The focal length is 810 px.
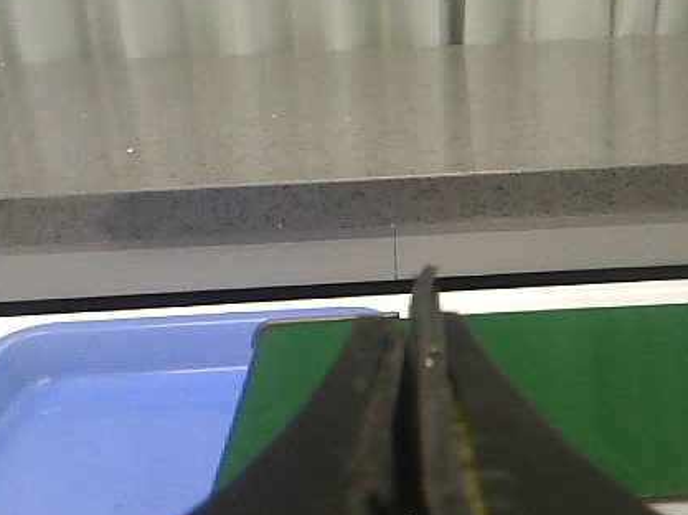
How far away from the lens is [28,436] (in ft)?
1.615

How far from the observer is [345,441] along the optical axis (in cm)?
8.4

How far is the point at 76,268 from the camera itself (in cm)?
63.8

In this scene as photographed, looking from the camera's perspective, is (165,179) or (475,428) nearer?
(475,428)

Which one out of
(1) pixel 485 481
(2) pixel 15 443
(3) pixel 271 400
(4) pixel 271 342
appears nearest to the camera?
(1) pixel 485 481

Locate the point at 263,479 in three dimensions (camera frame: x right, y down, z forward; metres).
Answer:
(-0.007, 0.020, 0.078)

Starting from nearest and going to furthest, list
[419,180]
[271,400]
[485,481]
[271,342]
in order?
[485,481], [271,400], [271,342], [419,180]

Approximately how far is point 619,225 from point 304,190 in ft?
0.801

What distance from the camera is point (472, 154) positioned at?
2.115 ft

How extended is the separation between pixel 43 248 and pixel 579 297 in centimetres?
40.5

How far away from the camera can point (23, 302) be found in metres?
0.652

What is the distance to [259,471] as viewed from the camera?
80 mm

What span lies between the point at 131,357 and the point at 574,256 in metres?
0.334

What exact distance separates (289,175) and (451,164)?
126 mm

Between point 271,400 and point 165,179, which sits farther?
point 165,179

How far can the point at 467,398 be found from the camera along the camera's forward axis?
91mm

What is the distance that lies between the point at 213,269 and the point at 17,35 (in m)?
0.780

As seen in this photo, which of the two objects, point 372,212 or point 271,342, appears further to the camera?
point 372,212

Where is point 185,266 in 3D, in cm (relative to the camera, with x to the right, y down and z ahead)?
(-12.1, 0.6, 63.6)

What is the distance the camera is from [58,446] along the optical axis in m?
0.480

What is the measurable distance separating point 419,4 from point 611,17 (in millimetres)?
293

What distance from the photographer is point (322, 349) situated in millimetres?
428

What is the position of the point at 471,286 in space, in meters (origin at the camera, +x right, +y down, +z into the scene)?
(0.101, 0.023, 0.644)
